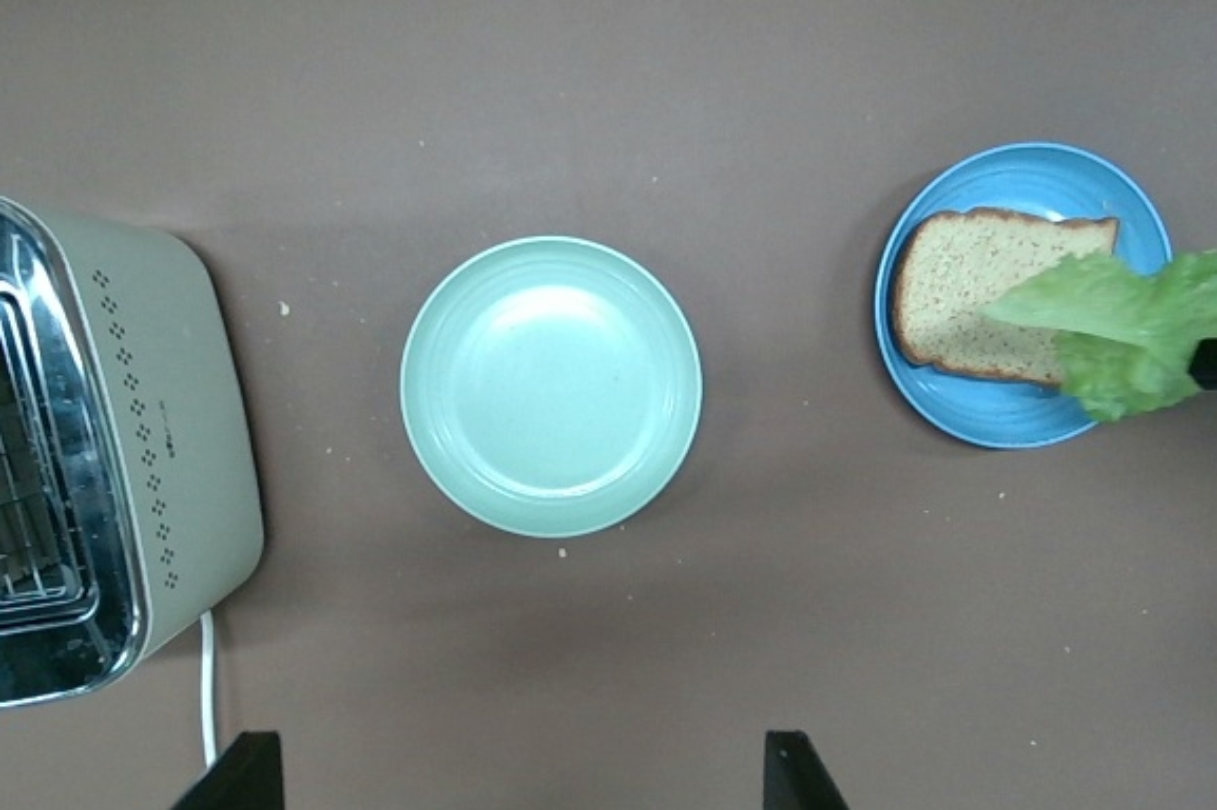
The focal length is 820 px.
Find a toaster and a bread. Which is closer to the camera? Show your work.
Toaster: at (68, 382), depth ≈ 37.8 cm
Bread: at (962, 260), depth ≈ 52.9 cm
Comparison: 37.8 < 52.9
Closer: toaster
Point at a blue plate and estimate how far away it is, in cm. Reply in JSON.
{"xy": [1047, 178], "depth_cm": 53.9}
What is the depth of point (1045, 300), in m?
0.502
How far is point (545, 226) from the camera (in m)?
0.547
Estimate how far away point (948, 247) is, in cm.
52.9
